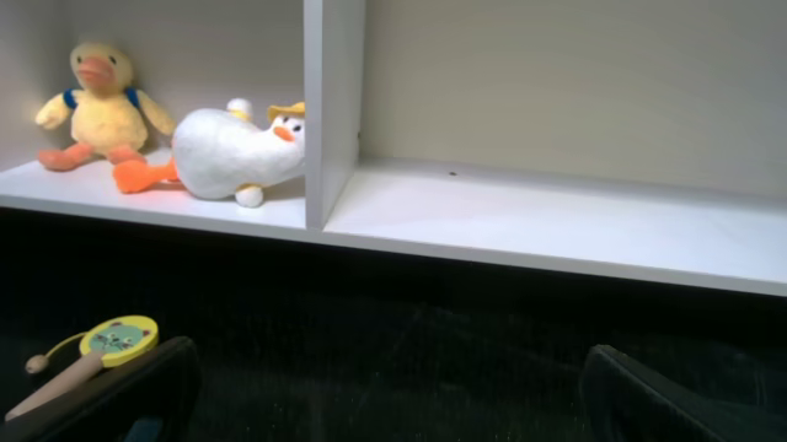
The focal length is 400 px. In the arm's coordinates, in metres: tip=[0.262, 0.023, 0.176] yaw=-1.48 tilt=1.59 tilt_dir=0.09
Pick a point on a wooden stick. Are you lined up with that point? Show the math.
Wooden stick: at (92, 357)
Spot straight below the gripper: below the image
Offset right in the image: about -0.201 m
Offset up in the image: about 0.124 m
Image right, in the arm's axes = (cos(yaw), sin(yaw)) = (cos(-1.48), sin(-1.48)) = (0.091, -0.996)
Image up, in the arm's axes = (-sin(yaw), cos(yaw)) = (0.996, 0.091)
Move = offset right * image right + offset up * image up = -0.201 * (0.091, -0.996) + 0.124 * (0.996, 0.091) = (0.105, 0.211) m
Target = tip + move = (0.262, 0.023) + (0.105, 0.211) = (0.367, 0.234) m
Length of the move = sqrt(0.105^2 + 0.211^2) = 0.236 m
Lined up (within 0.02 m)? 0.236 >= 0.02, so no
